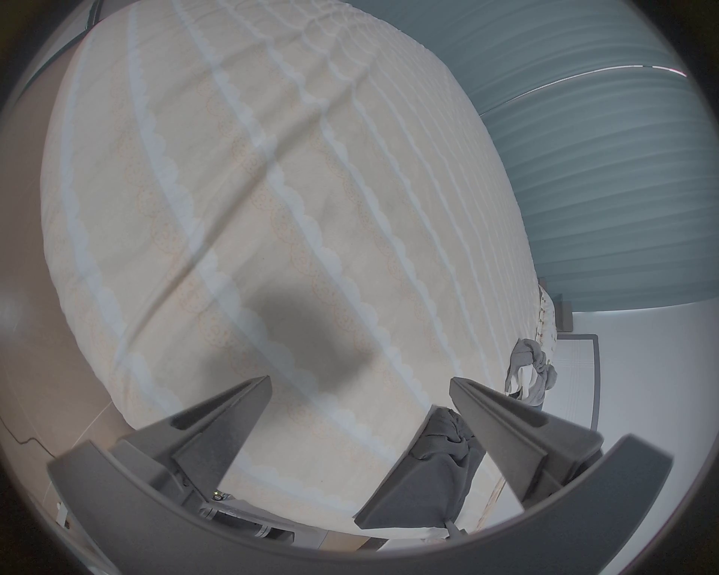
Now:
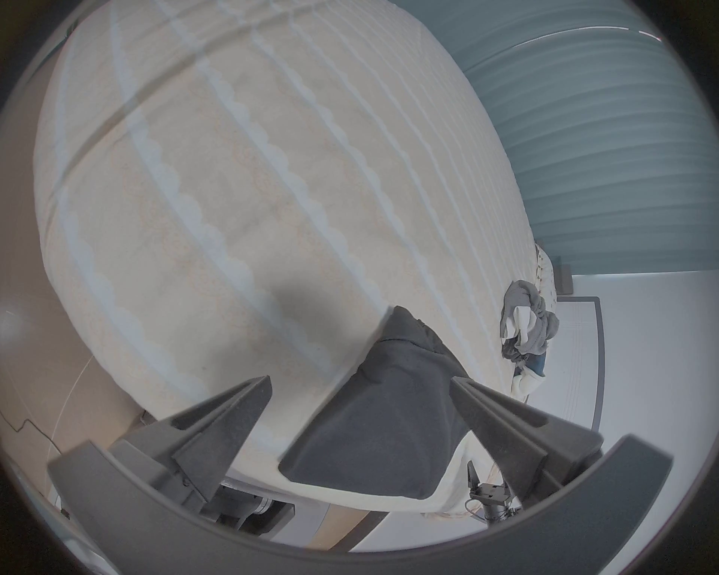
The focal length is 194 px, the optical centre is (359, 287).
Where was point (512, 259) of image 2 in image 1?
[519, 316]
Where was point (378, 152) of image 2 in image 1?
[435, 277]
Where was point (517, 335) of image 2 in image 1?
[519, 390]
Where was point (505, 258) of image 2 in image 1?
[514, 320]
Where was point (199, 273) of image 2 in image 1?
[323, 426]
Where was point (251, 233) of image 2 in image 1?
[356, 388]
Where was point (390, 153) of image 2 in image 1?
[443, 273]
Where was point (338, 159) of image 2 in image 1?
[411, 299]
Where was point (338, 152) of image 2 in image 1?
[410, 293]
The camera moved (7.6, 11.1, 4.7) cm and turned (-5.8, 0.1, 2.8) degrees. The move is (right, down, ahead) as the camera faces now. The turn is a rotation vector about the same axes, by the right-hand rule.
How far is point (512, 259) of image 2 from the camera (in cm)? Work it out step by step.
In image 1: (519, 316)
Lens distortion: too large to triangulate
Depth by eye: about 53.2 cm
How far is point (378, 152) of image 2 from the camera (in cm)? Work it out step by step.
In image 1: (435, 277)
Lens distortion: too large to triangulate
Depth by eye: about 19.2 cm
